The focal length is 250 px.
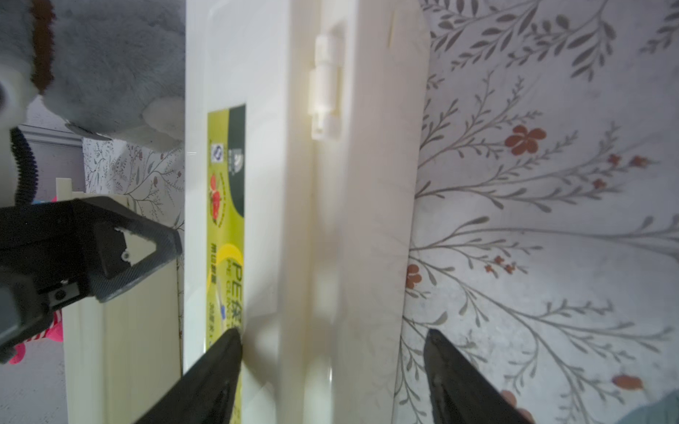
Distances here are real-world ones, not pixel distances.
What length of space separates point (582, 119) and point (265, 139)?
13.5 centimetres

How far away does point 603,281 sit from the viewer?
0.354 ft

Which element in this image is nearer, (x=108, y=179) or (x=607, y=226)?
(x=607, y=226)

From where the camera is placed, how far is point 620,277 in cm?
10.5

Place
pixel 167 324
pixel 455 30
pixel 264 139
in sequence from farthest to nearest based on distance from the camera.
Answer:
pixel 167 324
pixel 455 30
pixel 264 139

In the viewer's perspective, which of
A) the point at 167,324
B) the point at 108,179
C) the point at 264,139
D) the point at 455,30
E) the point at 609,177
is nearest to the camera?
the point at 264,139

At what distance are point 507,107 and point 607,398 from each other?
12.7 centimetres

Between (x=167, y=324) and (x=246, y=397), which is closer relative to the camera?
(x=246, y=397)

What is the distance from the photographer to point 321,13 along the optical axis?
0.082m

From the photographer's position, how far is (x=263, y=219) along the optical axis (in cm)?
8.6

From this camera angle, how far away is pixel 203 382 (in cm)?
6.9

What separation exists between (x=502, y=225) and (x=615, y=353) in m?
0.062

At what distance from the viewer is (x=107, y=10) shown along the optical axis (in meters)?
0.192

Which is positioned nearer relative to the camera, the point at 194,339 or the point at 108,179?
the point at 194,339

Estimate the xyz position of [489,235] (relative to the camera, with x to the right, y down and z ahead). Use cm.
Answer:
(7.8, 1.1, 13.0)

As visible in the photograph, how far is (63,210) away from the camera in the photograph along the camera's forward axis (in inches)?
5.71

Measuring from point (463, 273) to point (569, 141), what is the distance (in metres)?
0.075

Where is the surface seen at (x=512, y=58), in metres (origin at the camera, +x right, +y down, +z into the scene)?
(0.085, -0.071, 0.122)

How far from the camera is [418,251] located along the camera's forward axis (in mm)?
151

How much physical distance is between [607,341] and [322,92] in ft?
0.494

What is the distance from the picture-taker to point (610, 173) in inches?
4.14

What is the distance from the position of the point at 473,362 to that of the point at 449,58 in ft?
0.514

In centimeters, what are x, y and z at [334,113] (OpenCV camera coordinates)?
(-0.2, -3.1, 8.3)
